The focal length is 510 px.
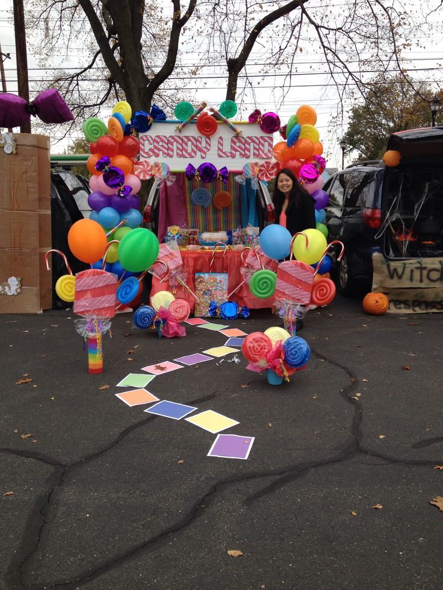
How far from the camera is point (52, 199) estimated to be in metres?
7.94

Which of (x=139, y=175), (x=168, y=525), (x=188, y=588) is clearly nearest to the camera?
(x=188, y=588)

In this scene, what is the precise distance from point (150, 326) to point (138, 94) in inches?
293

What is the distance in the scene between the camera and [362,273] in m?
7.56

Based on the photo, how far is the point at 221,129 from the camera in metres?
7.01

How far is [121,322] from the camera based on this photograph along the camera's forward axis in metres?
7.02

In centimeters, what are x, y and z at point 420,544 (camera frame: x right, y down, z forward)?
(92, 116, 238)

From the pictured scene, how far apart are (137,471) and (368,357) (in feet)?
9.85

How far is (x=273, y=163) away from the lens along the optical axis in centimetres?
712

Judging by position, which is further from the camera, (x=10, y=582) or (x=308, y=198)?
(x=308, y=198)

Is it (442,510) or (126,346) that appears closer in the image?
(442,510)

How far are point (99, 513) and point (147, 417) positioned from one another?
48.1 inches

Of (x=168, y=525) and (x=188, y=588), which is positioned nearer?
(x=188, y=588)

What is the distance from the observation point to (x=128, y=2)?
11461mm

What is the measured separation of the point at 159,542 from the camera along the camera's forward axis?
2420 millimetres

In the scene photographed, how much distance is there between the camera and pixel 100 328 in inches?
187

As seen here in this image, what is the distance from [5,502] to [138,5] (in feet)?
40.1

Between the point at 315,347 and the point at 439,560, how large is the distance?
3450 millimetres

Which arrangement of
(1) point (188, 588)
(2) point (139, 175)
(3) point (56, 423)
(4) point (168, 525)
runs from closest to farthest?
(1) point (188, 588)
(4) point (168, 525)
(3) point (56, 423)
(2) point (139, 175)

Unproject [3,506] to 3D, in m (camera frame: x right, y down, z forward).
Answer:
(-1.16, 1.13, 2.73)

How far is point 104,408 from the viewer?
13.2ft

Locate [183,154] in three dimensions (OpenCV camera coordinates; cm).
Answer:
(-53, -193, 707)

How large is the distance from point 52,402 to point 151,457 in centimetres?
133
